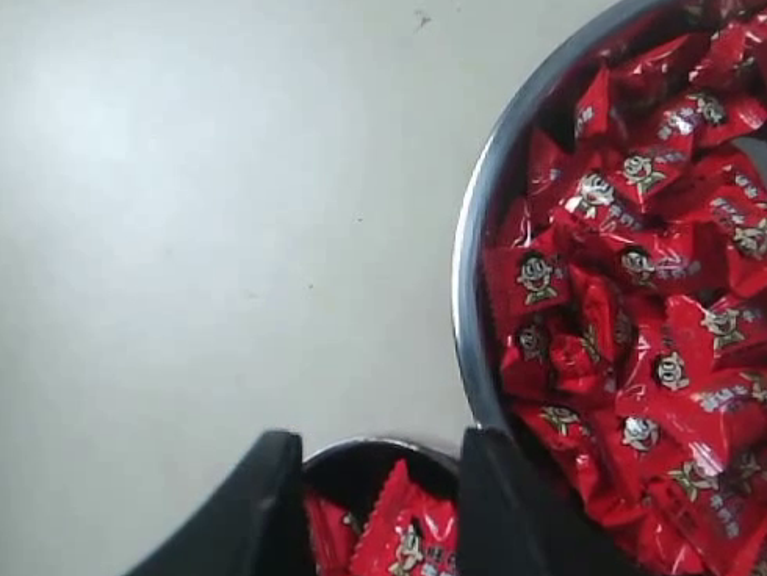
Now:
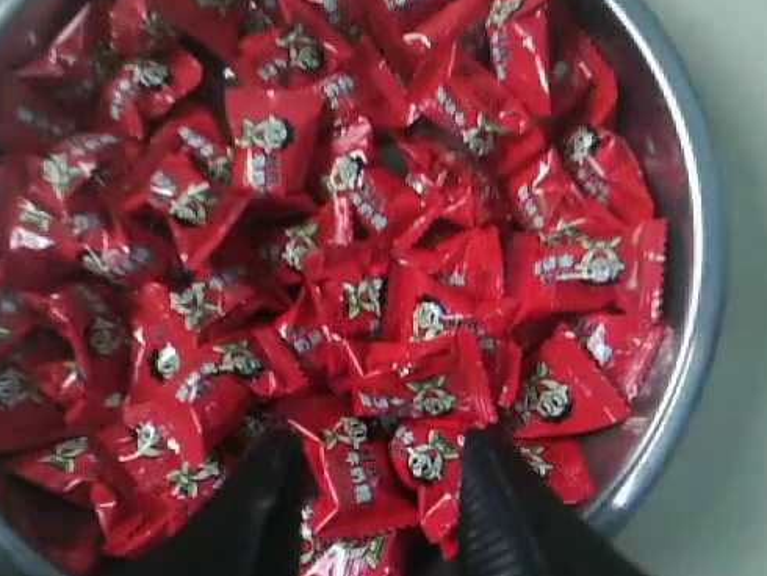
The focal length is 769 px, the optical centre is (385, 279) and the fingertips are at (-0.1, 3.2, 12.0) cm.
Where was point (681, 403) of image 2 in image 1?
out of view
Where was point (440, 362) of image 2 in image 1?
out of view
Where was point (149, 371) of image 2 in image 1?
[649, 373]
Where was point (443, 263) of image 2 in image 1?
out of view
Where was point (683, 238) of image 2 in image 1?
out of view
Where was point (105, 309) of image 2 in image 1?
[623, 304]
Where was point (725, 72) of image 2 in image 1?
out of view
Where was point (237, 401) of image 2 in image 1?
[756, 429]
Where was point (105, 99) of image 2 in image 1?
[658, 118]
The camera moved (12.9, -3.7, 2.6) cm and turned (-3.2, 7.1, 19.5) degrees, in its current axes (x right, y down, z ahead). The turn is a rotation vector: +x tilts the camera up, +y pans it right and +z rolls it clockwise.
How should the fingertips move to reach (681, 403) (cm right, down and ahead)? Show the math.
Match in image 1: out of view, so can't triangulate
Depth ≈ 19.4 cm
Right of the camera = (x - centre x) · depth / focal length = (681 - 385) · 19.4 / 769 = 7.5 cm
Down from the camera = (y - centre y) · depth / focal length = (403 - 279) · 19.4 / 769 = 3.1 cm
Offset = (right, down, depth) - fingertips = (7.5, 3.1, 19.4) - (-0.1, 3.2, 12.0) = (7.6, -0.1, 7.4) cm
Between the fingers? no
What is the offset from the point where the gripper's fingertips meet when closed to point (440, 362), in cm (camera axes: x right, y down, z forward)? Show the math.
Match in image 1: out of view, so can't triangulate
Depth ≈ 21.3 cm
Right of the camera = (x - centre x) · depth / focal length = (440 - 385) · 21.3 / 769 = 1.5 cm
Down from the camera = (y - centre y) · depth / focal length = (362 - 279) · 21.3 / 769 = 2.3 cm
Offset = (right, down, depth) - fingertips = (1.5, 2.3, 21.3) - (-0.1, 3.2, 12.0) = (1.6, -0.9, 9.3) cm
Between the fingers? no
